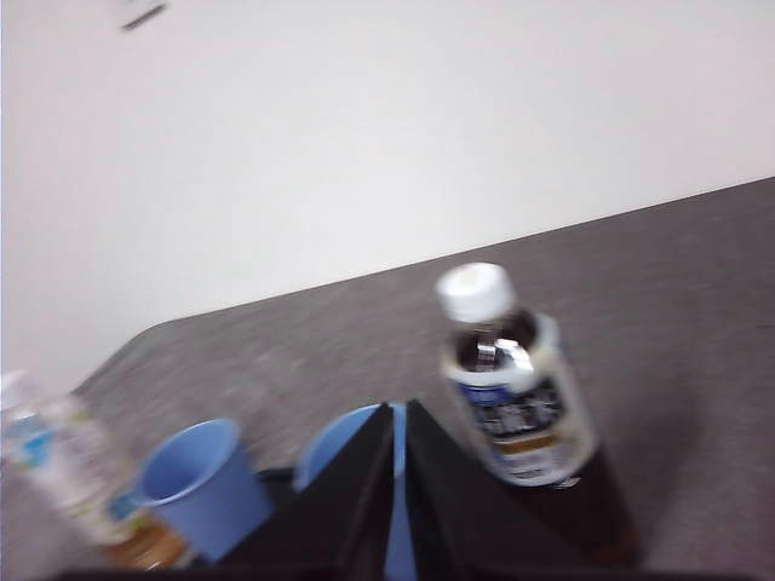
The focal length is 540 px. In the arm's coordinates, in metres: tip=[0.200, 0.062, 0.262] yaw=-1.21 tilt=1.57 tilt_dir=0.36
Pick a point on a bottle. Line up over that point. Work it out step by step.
Bottle: pixel (504, 366)
Spot straight below the gripper: below the picture
Gap right in the picture ~ 0.023 m
Gap up in the picture ~ 0.122 m
Picture right, in the arm's axes = (cos(yaw), sin(yaw)) = (cos(-1.21), sin(-1.21)) = (0.353, -0.936)
Picture up, in the arm's axes = (-sin(yaw), cos(yaw)) = (0.936, 0.353)
Move = gap right * picture right + gap up * picture up = 0.023 * (0.353, -0.936) + 0.122 * (0.936, 0.353) = (0.122, 0.022) m
Goal = tip + move = (0.200, 0.062) + (0.122, 0.022) = (0.322, 0.084) m
Length of the move = sqrt(0.122**2 + 0.022**2) = 0.124 m
Lined up already (within 0.02 m)? 0.124 >= 0.02, so no
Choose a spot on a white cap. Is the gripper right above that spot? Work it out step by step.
White cap: pixel (475, 293)
Spot straight below the gripper: below the picture
Gap right in the picture ~ 0.024 m
Gap up in the picture ~ 0.133 m
Picture right, in the arm's axes = (cos(yaw), sin(yaw)) = (cos(-1.21), sin(-1.21)) = (0.353, -0.936)
Picture up, in the arm's axes = (-sin(yaw), cos(yaw)) = (0.936, 0.353)
Move = gap right * picture right + gap up * picture up = 0.024 * (0.353, -0.936) + 0.133 * (0.936, 0.353) = (0.133, 0.024) m
Goal = tip + move = (0.200, 0.062) + (0.133, 0.024) = (0.333, 0.086) m
Length of the move = sqrt(0.133**2 + 0.024**2) = 0.135 m
Lined up (within 0.02 m)? 0.135 >= 0.02, so no
